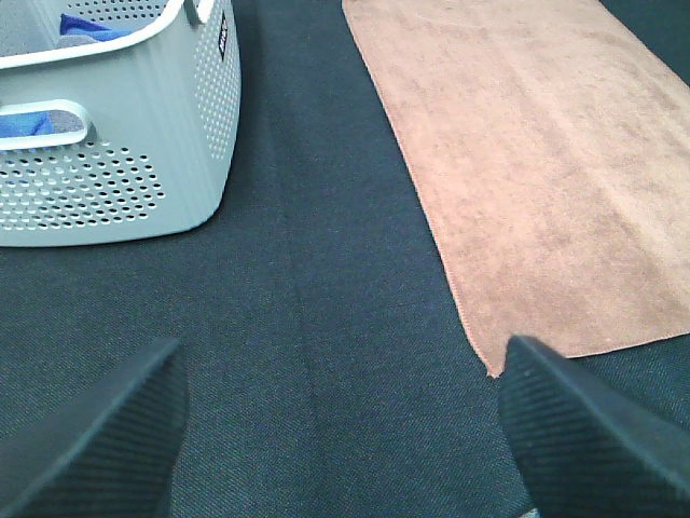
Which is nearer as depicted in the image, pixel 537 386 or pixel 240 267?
pixel 537 386

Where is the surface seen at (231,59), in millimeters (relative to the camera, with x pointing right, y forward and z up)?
(-107, 511, 168)

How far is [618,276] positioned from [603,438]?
0.386m

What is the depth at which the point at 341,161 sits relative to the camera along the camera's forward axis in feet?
1.695

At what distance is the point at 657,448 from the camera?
7.5cm

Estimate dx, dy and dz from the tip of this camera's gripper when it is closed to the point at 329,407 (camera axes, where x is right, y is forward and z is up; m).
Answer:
(-0.009, 0.240, -0.084)

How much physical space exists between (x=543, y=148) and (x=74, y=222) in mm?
427

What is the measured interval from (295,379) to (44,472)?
1.028ft

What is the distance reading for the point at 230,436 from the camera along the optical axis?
35.0 centimetres

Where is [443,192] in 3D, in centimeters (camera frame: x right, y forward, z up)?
(9.2, 48.7, 3.9)

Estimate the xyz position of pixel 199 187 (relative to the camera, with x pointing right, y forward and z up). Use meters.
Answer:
(-0.116, 0.430, 0.039)

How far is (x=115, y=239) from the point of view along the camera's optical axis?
454 millimetres

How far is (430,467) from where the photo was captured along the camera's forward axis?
0.333 metres

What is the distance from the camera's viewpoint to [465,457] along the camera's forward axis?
337 mm

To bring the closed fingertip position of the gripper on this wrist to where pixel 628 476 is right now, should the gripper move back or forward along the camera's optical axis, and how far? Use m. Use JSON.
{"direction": "back", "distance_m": 0.047}

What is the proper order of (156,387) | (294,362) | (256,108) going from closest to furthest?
(156,387) < (294,362) < (256,108)

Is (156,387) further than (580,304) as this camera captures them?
No

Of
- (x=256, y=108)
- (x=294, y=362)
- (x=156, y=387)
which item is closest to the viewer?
(x=156, y=387)

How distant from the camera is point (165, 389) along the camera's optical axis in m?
0.106

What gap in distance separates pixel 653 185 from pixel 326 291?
1.031ft

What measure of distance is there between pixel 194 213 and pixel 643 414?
40.2 centimetres

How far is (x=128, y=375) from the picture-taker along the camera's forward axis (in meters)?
0.097

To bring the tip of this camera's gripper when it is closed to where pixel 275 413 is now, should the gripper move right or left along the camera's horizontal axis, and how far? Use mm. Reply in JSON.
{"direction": "left", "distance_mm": 45}

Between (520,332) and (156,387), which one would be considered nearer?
(156,387)

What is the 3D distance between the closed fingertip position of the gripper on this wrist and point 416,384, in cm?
26.3

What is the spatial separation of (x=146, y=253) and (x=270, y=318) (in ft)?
0.425

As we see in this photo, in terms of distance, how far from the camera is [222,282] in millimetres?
429
